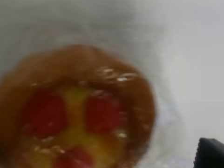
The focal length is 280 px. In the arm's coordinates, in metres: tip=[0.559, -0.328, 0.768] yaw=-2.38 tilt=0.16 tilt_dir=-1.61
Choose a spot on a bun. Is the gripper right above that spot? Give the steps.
Bun: at (73, 121)
Where the gripper would land: (91, 160)
Gap right in the image ≈ -0.007 m
Gap up in the image ≈ 0.018 m
Image right, in the arm's axes = (cos(yaw), sin(yaw)) = (cos(-2.38), sin(-2.38)) = (-0.724, -0.690)
Image up, in the arm's axes = (-sin(yaw), cos(yaw)) = (0.690, -0.724)
Move = gap right · image right + gap up · image up = -0.007 · (-0.724, -0.690) + 0.018 · (0.690, -0.724) = (0.017, -0.008) m
New position = tip + move = (0.559, -0.328) + (0.017, -0.008) = (0.576, -0.336) m
Length of the move = √(0.017² + (-0.008)²) = 0.019 m
Lined up (within 0.02 m)? 0.019 < 0.02, so yes
